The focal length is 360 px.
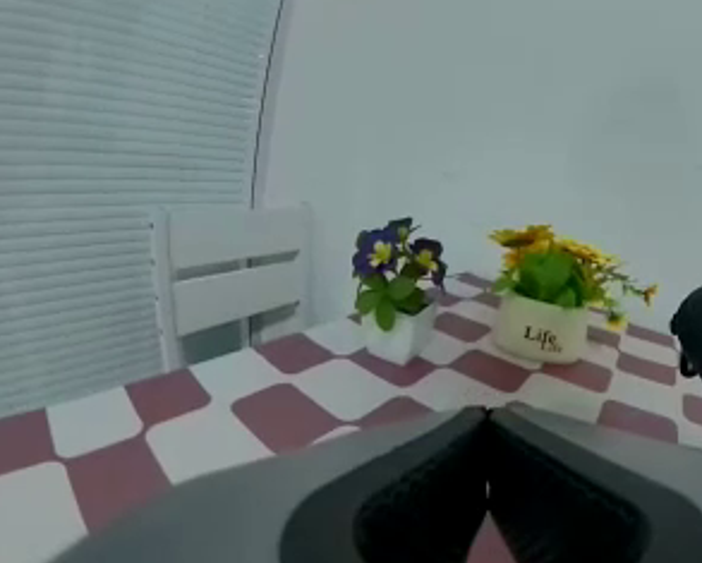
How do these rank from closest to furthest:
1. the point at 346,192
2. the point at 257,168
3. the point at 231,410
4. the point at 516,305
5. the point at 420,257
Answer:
1. the point at 231,410
2. the point at 420,257
3. the point at 516,305
4. the point at 257,168
5. the point at 346,192

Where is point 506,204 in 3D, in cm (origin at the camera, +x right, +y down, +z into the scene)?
(30.3, -15.3, 66.2)

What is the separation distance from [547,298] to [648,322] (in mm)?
326

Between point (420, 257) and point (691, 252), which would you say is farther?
point (691, 252)

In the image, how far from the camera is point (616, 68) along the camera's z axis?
454 millimetres

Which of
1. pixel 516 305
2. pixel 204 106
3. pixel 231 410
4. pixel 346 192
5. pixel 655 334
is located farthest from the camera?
pixel 346 192

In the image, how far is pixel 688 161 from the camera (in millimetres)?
405

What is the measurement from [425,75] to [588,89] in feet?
1.22

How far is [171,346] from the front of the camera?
720mm

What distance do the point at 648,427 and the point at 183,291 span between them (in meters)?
0.76

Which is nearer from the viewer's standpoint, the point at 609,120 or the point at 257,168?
the point at 609,120

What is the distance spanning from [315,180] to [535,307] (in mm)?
716

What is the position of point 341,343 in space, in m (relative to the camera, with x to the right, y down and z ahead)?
(-0.012, 0.074, 0.445)

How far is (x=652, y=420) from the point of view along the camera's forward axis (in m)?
0.28

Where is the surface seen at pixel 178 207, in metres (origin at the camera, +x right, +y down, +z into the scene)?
(-0.351, -0.139, 0.744)

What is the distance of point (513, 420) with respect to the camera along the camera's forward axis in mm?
92

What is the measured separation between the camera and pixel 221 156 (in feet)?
2.51

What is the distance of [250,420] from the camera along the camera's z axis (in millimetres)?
314

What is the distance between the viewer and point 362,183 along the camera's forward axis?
2.966 feet

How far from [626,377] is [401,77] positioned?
0.78 metres

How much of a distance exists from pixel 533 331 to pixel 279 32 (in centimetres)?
78.0

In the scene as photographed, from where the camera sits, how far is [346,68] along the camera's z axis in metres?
0.85

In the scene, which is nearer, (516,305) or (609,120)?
(516,305)
